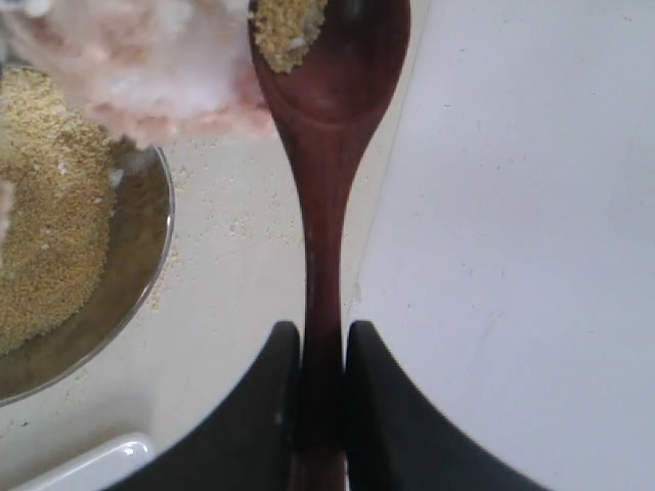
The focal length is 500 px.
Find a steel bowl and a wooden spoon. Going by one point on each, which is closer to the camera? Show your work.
Steel bowl: at (141, 220), depth ≈ 24.6 cm
Wooden spoon: at (329, 106), depth ≈ 10.9 cm
Depths: 10.9 < 24.6
Closer to the camera: wooden spoon
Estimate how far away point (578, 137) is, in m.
0.428
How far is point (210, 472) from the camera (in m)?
0.061
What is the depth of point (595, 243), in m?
0.426
